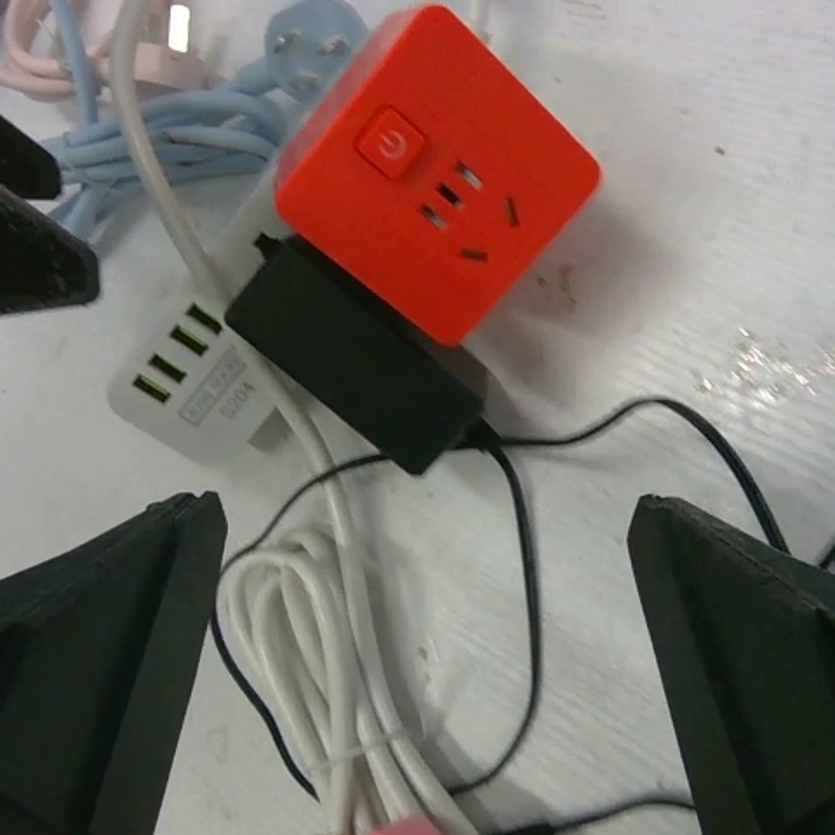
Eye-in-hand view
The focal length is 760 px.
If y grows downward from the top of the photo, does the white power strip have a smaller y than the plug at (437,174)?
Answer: no
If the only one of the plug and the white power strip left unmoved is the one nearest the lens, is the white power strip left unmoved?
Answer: no
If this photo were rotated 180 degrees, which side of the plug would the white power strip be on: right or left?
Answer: right
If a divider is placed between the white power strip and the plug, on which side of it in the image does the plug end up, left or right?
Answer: right
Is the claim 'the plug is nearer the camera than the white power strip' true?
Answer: yes
